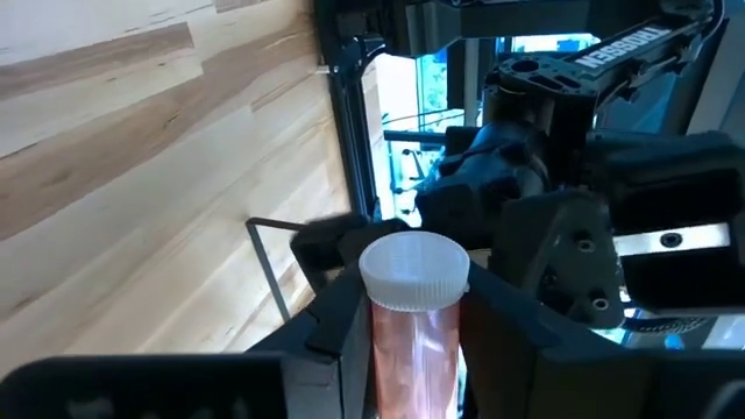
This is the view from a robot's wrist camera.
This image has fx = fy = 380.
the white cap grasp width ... 1.0 in
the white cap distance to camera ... 3.4 in
